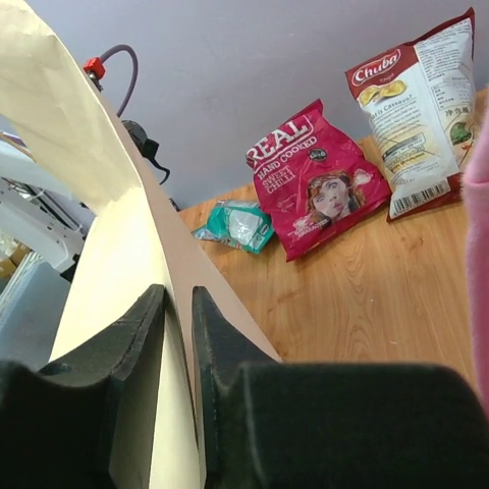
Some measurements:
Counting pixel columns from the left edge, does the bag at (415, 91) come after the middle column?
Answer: Yes
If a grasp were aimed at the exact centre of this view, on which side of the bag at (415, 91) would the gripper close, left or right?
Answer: Left
